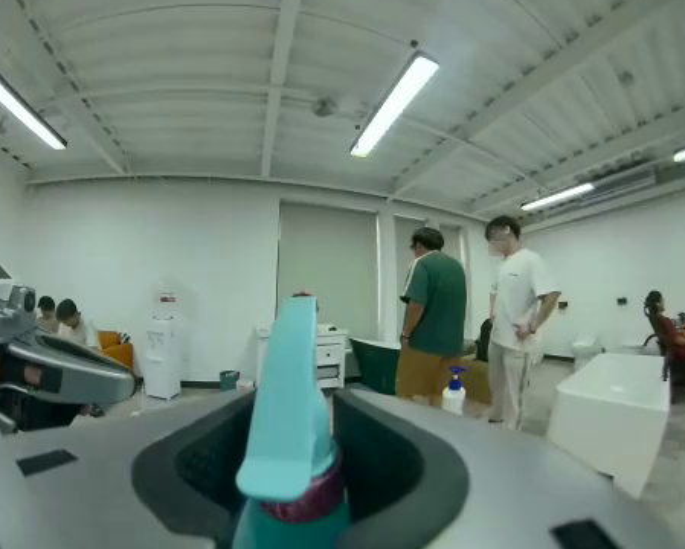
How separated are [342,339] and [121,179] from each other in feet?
11.783

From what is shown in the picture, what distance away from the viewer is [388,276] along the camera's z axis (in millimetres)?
3391

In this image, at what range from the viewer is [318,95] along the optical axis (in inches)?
61.74

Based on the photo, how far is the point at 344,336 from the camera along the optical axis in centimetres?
250.8

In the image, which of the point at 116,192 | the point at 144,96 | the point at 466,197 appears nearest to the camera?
the point at 144,96

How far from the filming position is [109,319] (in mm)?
1904

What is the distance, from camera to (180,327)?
2.246 meters

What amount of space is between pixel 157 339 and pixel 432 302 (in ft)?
8.236

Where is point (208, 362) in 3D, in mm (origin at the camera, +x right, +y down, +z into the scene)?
(-1549, 1041, 2308)

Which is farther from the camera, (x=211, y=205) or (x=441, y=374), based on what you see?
(x=211, y=205)

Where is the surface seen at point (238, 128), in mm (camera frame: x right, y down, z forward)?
(-1014, -1510, 1979)

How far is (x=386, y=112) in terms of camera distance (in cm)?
156.3

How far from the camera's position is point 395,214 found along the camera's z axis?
3.636 m

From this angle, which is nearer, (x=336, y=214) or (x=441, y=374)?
(x=441, y=374)

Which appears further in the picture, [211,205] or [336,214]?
[336,214]

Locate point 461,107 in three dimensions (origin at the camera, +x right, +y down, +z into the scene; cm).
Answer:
(115.2, -153.8, 181.1)

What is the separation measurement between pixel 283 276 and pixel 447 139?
254.1 centimetres

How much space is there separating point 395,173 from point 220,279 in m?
2.728

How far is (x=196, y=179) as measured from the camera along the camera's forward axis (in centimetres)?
253.6

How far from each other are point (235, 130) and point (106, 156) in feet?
5.138

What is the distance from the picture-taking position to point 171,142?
76.98 inches

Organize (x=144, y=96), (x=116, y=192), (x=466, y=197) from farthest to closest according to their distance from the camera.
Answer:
1. (x=466, y=197)
2. (x=116, y=192)
3. (x=144, y=96)

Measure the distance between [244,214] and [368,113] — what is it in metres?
1.863
